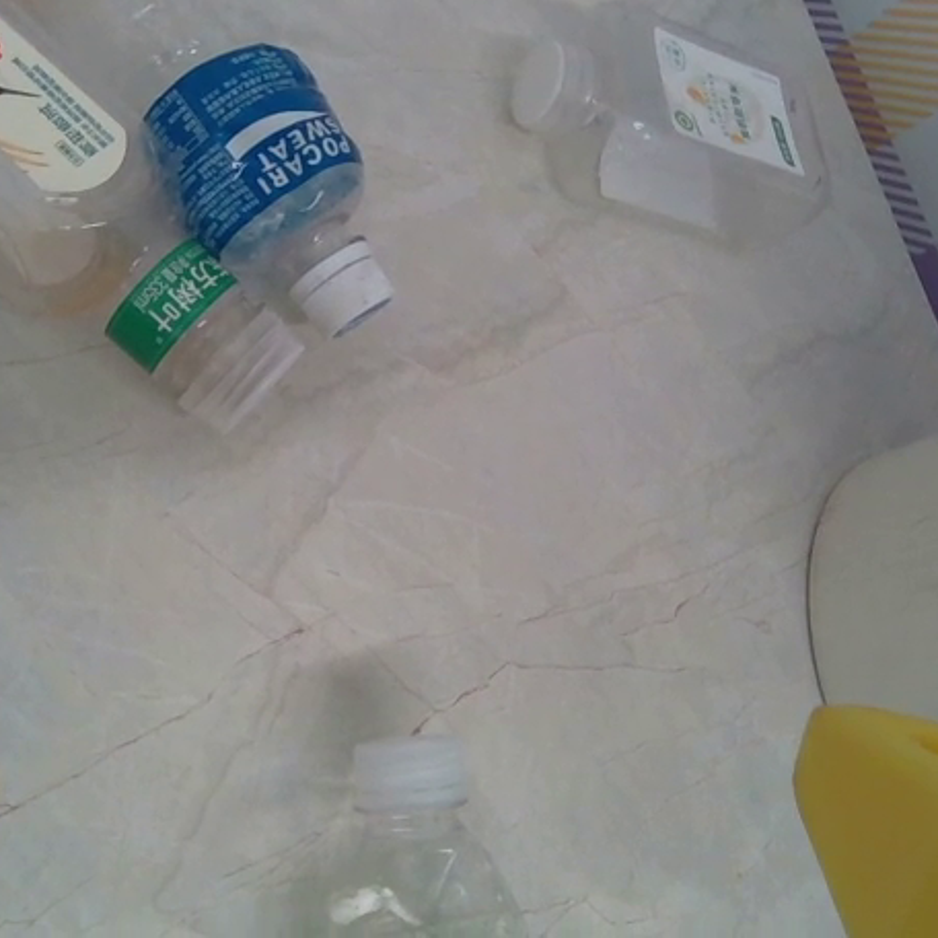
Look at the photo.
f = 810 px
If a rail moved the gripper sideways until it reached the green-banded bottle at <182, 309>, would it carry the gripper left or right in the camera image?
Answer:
left
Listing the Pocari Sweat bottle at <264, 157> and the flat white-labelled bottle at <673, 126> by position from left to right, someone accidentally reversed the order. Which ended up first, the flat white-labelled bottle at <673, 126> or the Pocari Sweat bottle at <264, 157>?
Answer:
the flat white-labelled bottle
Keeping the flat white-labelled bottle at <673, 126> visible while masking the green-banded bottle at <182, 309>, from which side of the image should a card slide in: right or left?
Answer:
left
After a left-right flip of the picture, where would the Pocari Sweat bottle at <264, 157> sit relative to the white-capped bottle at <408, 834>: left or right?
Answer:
right
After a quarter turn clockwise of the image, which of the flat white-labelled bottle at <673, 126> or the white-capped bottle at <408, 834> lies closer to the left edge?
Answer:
the white-capped bottle
